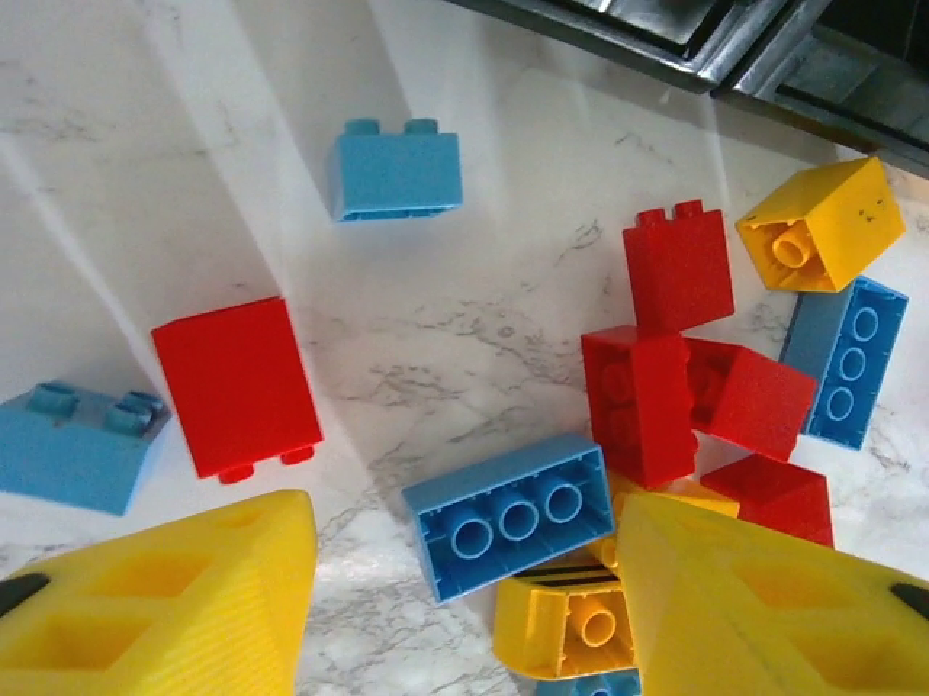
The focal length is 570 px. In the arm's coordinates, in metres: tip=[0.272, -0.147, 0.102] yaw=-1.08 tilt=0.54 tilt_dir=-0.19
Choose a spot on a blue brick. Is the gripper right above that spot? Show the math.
Blue brick: at (508, 514)
Where the gripper would land: (367, 409)
Error right in the picture ≈ 0.043 m
Error up in the picture ≈ -0.034 m
Picture right, in the arm's axes = (cos(yaw), sin(yaw)) = (cos(-1.08), sin(-1.08)) = (0.471, -0.882)
Picture up, in the arm's axes = (-sin(yaw), cos(yaw)) = (0.882, 0.471)
Move = error right * picture right + error up * picture up = 0.043 * (0.471, -0.882) + (-0.034) * (0.882, 0.471) = (-0.010, -0.054) m
New position = tip + move = (0.272, -0.147) + (-0.010, -0.054) = (0.262, -0.201) m
Distance to move = sqrt((-0.010)^2 + (-0.054)^2) = 0.055 m
Lined up (within 0.02 m)? 0.055 >= 0.02, so no
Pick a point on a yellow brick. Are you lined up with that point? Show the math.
Yellow brick: at (831, 221)
Where the gripper would land: (367, 409)
Error right in the picture ≈ 0.153 m
Error up in the picture ≈ 0.063 m
Picture right, in the arm's axes = (cos(yaw), sin(yaw)) = (cos(-1.08), sin(-1.08)) = (0.471, -0.882)
Picture up, in the arm's axes = (-sin(yaw), cos(yaw)) = (0.882, 0.471)
Move = error right * picture right + error up * picture up = 0.153 * (0.471, -0.882) + 0.063 * (0.882, 0.471) = (0.128, -0.105) m
New position = tip + move = (0.272, -0.147) + (0.128, -0.105) = (0.400, -0.252) m
Distance to move = sqrt(0.128^2 + (-0.105)^2) = 0.166 m
Lined up (within 0.02 m)? 0.166 >= 0.02, so no
